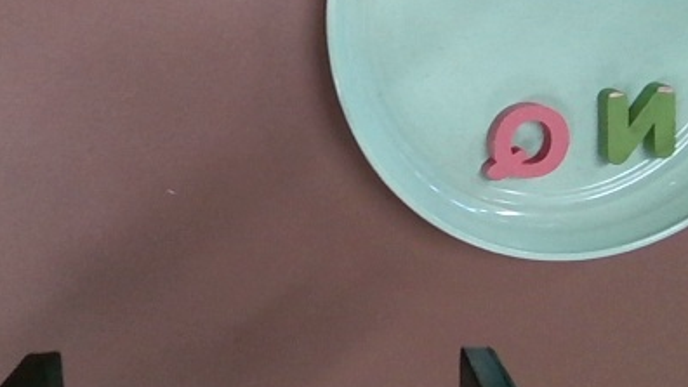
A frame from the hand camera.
Were the green letter moved across to the gripper's other side, would it appear left of the gripper in the image?

yes

Which way should the gripper drift, left or right, to steer clear of the green letter?

left

